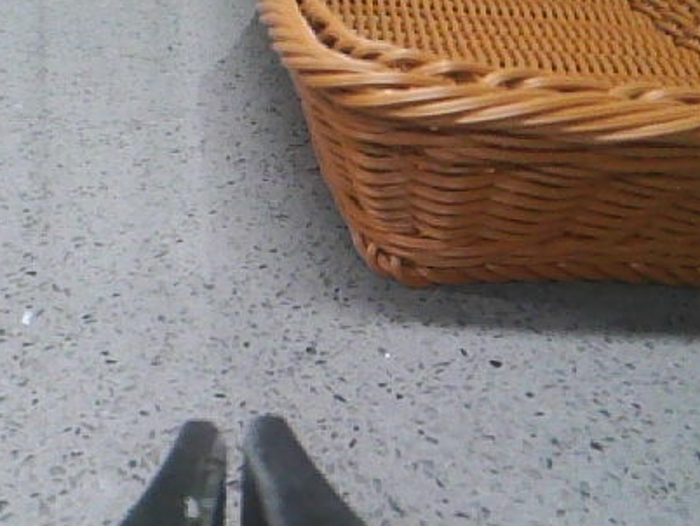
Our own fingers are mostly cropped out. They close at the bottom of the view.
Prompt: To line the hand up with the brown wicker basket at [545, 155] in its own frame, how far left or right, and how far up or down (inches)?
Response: 2.7 inches to the right / 1.2 inches up

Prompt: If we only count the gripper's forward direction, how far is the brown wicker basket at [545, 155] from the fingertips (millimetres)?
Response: 81 millimetres

